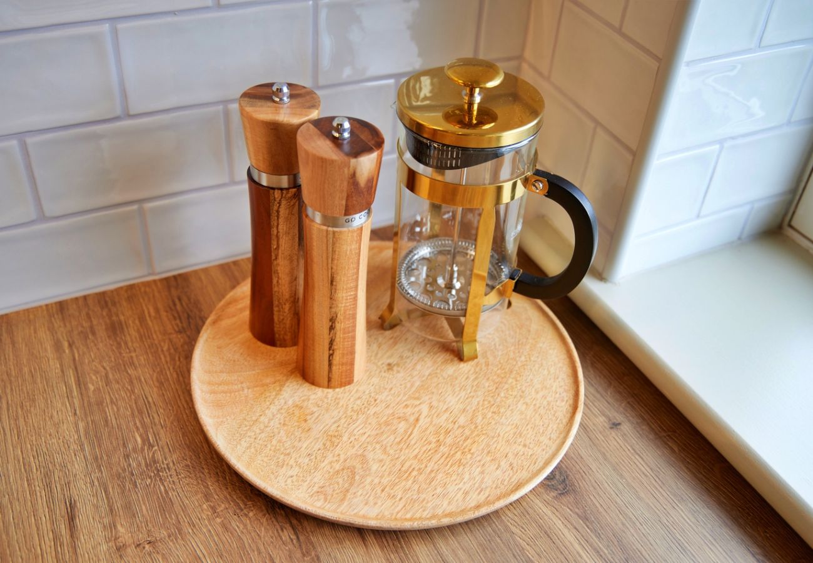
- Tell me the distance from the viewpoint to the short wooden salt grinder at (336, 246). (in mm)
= 870
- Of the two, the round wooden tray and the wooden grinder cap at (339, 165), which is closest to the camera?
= wooden grinder cap
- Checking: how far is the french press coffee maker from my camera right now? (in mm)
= 892
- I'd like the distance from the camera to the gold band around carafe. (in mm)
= 888
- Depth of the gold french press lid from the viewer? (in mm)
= 875
